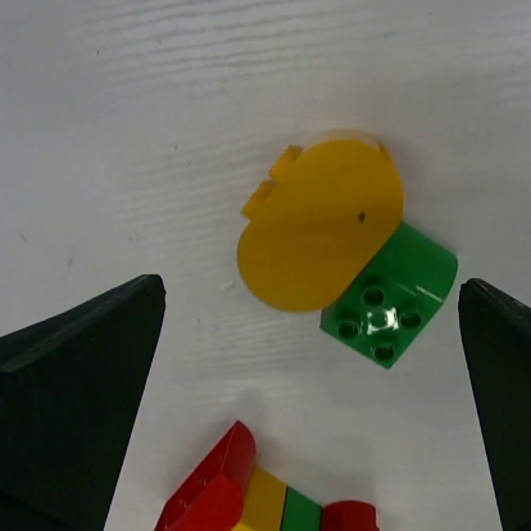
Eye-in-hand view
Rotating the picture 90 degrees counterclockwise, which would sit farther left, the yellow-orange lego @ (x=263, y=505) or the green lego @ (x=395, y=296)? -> the green lego
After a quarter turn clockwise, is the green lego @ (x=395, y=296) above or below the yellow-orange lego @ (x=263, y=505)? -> below
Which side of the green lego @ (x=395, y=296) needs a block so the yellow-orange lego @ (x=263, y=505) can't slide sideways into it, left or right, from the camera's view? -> left
